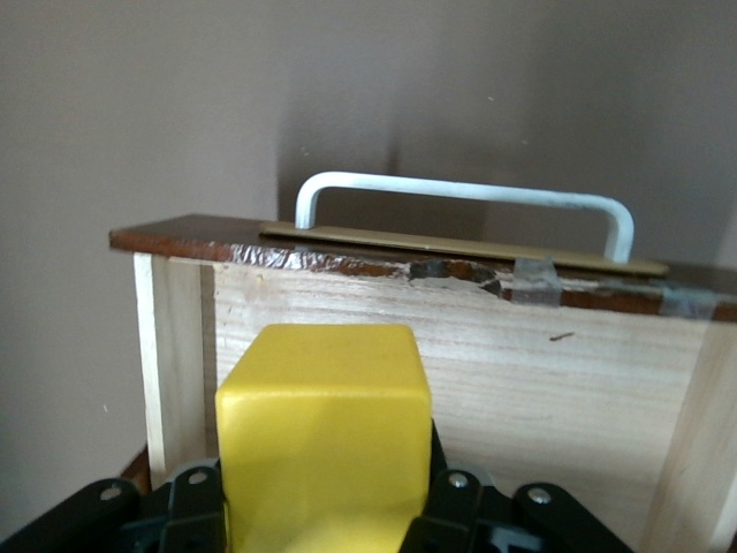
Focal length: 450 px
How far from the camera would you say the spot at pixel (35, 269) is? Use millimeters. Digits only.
439
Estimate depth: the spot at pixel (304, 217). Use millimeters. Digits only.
231
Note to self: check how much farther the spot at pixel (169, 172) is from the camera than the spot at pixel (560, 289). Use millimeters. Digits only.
199
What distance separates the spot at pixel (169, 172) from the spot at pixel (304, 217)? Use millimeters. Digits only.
221
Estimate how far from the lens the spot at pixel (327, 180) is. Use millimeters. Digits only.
226
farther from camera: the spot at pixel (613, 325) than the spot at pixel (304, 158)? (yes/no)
no
